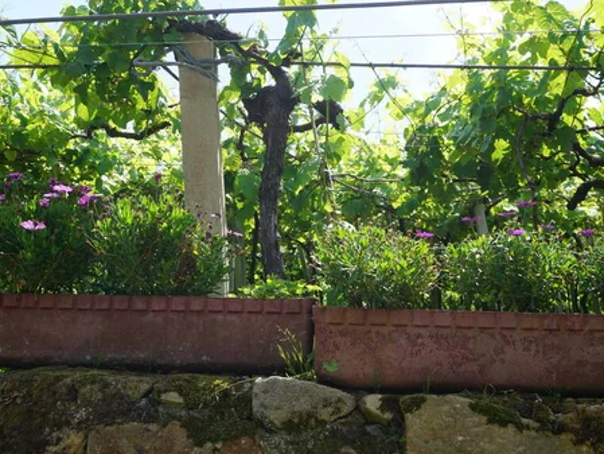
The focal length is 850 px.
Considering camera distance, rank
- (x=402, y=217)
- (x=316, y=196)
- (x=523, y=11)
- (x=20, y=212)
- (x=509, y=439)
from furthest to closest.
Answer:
(x=402, y=217) > (x=316, y=196) > (x=523, y=11) > (x=20, y=212) > (x=509, y=439)

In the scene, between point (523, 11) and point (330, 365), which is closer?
point (330, 365)

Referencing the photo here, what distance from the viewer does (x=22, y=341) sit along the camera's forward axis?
148 inches

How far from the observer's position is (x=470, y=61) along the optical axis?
20.4 feet

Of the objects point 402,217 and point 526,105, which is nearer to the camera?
point 526,105

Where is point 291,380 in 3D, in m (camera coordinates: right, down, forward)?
(-0.04, 0.62, 3.42)

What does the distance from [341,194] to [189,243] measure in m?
4.39

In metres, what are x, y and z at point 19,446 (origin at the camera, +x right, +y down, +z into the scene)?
(-1.15, 0.89, 3.46)

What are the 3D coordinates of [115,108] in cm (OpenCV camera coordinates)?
(-122, -77, 555)

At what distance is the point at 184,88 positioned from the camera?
4863 mm

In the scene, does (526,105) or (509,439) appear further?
(526,105)

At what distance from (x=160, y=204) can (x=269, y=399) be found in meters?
1.10

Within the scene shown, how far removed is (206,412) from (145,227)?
0.89 m

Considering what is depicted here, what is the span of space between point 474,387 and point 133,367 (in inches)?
57.7

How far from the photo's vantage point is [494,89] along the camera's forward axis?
5.42 m

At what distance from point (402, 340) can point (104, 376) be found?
1249 millimetres

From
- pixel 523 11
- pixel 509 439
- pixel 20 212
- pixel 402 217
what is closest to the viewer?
pixel 509 439

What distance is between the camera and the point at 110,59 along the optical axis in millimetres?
4906

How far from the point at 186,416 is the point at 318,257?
896 millimetres

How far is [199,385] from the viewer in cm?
349

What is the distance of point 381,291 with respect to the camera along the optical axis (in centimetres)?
355

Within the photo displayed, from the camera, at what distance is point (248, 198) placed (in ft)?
22.3

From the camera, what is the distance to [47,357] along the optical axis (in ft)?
12.3
